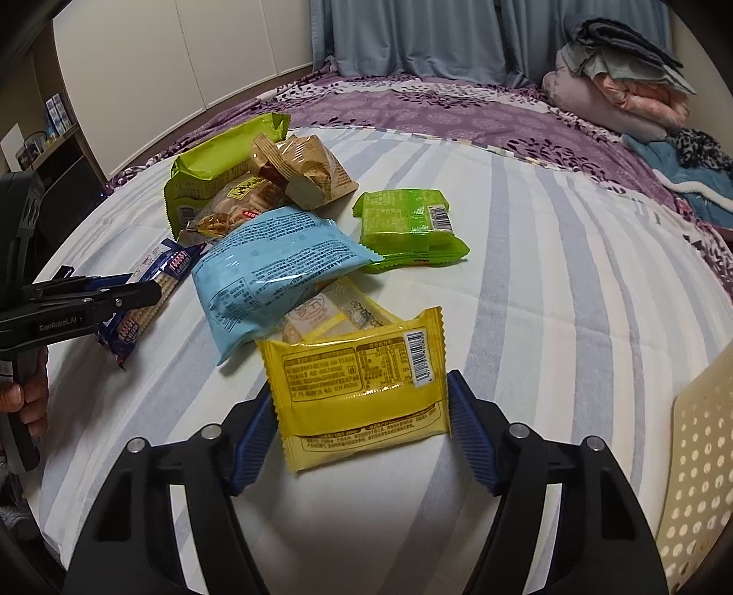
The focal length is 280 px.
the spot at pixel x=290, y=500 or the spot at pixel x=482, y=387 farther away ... The spot at pixel x=482, y=387.
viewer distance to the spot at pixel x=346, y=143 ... 36.6 cm.
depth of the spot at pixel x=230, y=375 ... 13.9 cm.
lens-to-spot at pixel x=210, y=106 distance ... 72.6 cm.
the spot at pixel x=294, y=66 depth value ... 97.6 cm.
